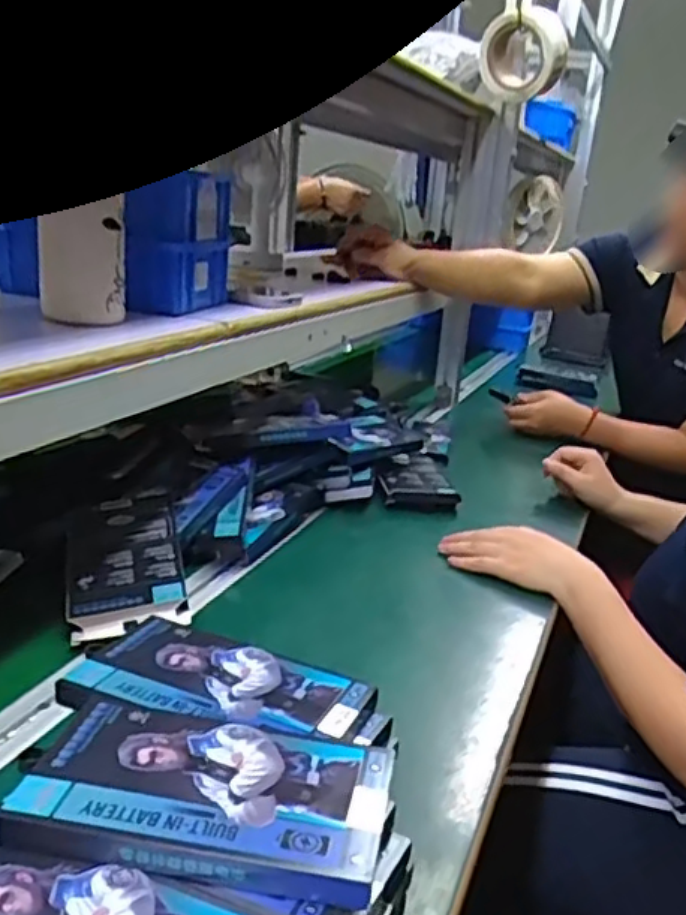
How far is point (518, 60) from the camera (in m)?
1.234
